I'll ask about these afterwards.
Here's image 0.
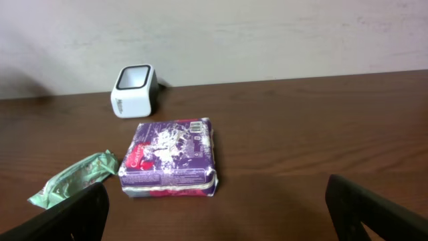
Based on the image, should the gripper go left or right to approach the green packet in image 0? left
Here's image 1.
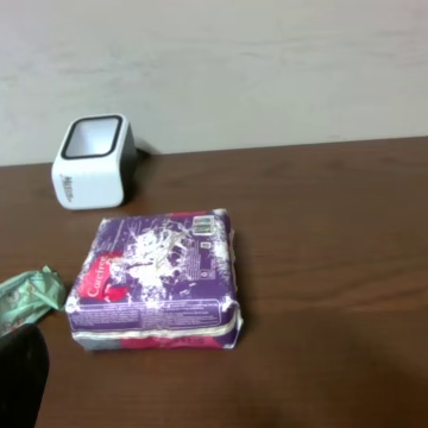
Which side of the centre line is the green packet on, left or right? left
